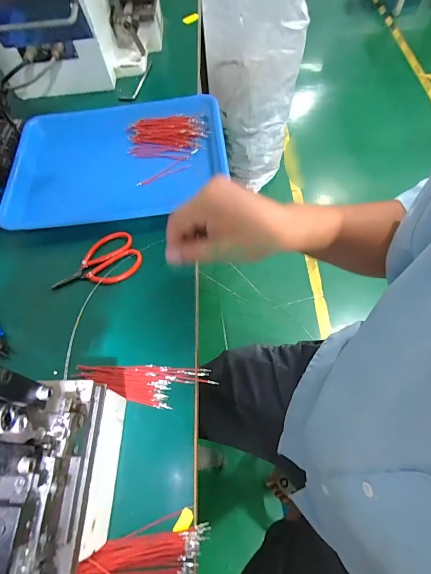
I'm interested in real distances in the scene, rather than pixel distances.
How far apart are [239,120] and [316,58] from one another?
1.485 metres

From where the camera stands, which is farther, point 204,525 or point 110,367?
point 110,367

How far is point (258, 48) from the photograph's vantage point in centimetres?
97.9

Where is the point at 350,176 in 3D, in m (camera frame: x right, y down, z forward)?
(0.649, -0.531, 1.563)

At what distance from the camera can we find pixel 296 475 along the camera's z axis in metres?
0.447

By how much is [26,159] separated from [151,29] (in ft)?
1.248

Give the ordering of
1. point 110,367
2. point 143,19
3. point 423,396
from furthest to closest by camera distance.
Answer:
1. point 143,19
2. point 110,367
3. point 423,396

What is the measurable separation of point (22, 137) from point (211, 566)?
1.024 meters

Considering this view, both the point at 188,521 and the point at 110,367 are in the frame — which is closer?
the point at 188,521

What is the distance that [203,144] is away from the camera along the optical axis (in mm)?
519

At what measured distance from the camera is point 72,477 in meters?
0.249

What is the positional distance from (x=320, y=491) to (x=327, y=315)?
821mm

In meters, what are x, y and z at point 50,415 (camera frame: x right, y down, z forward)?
(-0.126, 0.098, 0.249)

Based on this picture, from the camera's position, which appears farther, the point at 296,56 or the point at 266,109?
the point at 266,109

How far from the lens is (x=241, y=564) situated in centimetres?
82.5

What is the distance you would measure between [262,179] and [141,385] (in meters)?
1.271

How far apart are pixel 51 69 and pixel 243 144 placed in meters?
0.881

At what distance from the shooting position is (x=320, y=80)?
1985mm

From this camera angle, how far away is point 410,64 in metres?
1.737

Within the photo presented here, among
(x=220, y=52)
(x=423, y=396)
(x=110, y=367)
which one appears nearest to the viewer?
(x=423, y=396)

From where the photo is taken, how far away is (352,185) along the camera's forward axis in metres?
1.602

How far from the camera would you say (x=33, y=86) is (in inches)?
23.47

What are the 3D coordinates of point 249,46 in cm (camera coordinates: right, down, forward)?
(10.2, -72.2, 97.8)
